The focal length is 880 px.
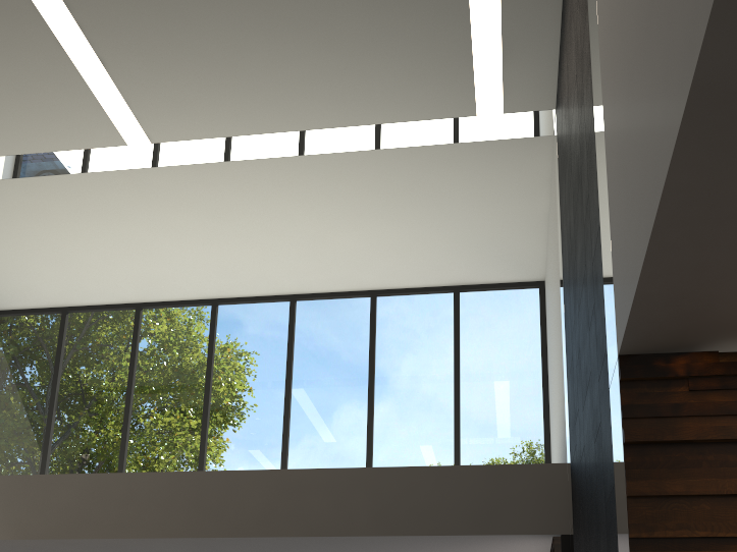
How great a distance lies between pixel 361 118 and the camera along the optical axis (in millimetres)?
7051

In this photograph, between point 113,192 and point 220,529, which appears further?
point 113,192

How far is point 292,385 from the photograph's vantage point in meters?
9.05

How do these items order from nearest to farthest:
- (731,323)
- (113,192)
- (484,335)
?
(731,323) → (113,192) → (484,335)

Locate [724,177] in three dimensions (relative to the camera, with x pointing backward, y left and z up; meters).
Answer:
(-2.19, -0.85, 0.23)

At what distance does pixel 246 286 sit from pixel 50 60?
11.0 ft

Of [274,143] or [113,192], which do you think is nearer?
[274,143]

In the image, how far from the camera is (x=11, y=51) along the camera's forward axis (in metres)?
6.54

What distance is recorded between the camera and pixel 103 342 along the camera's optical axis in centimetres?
967

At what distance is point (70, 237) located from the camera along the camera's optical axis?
8.66 metres

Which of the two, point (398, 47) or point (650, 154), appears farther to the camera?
point (398, 47)

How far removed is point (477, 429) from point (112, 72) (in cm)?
446

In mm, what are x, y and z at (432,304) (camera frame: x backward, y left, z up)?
(-9245, -664, -294)

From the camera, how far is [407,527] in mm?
5837

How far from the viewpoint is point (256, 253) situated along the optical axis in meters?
8.81

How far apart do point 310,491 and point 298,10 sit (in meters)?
3.17

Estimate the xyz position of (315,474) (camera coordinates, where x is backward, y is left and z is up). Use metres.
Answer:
(-6.13, 0.38, -1.39)

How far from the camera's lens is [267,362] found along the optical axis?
923 centimetres

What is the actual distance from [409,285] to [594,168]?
5.41m

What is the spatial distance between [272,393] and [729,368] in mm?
6505

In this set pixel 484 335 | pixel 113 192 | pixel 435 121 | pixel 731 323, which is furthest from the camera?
pixel 484 335

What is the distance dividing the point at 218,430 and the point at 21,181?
294cm

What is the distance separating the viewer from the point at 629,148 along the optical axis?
2849 millimetres
